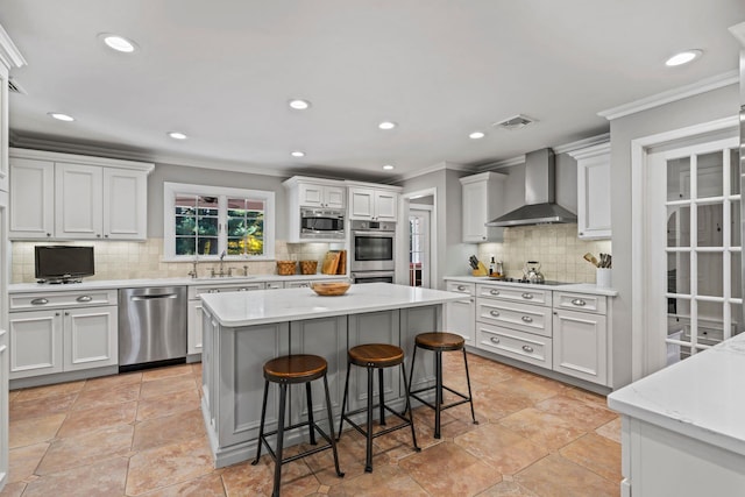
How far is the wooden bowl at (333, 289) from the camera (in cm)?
281.4
